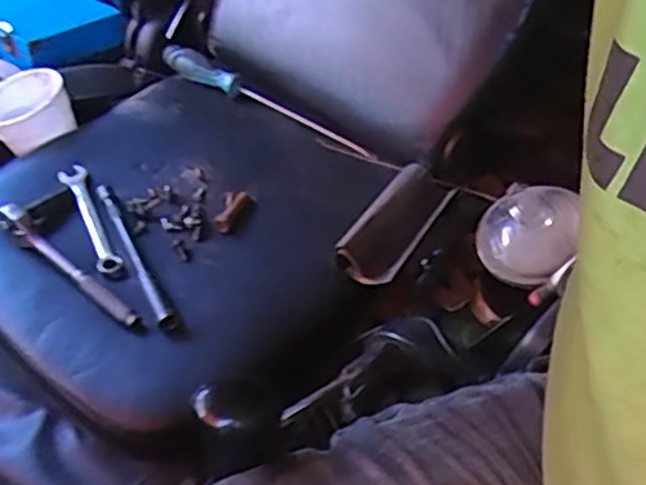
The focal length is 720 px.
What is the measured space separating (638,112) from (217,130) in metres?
0.648

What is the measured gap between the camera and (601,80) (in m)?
0.250

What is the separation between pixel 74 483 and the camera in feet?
2.091

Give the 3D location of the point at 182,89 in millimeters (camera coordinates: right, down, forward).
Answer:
(-171, -185, 874)

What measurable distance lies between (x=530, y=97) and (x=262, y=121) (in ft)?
1.003

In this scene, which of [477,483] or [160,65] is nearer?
[477,483]

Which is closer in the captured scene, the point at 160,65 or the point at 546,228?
the point at 546,228

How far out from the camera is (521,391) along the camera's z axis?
446mm

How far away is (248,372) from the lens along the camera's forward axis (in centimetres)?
64.7

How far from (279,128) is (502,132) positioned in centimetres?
25.4

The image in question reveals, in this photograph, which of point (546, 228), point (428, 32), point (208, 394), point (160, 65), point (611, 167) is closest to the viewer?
point (611, 167)

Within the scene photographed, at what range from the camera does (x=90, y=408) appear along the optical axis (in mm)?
593

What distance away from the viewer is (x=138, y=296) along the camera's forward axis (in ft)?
2.171

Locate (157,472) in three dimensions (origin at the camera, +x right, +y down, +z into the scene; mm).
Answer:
(-146, 204, 637)

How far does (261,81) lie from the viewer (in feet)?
2.855

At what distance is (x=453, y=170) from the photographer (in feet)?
2.541

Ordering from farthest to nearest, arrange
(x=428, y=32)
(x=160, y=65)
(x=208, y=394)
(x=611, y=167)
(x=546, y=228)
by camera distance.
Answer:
(x=160, y=65) → (x=428, y=32) → (x=546, y=228) → (x=208, y=394) → (x=611, y=167)

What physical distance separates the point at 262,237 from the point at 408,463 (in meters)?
0.369

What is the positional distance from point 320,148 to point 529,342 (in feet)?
1.059

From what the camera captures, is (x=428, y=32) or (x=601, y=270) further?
(x=428, y=32)

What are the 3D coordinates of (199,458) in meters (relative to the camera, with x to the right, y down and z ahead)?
(-0.107, 0.186, 0.620)

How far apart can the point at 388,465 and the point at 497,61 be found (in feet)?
1.552

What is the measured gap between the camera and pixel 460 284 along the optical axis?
2.396 ft
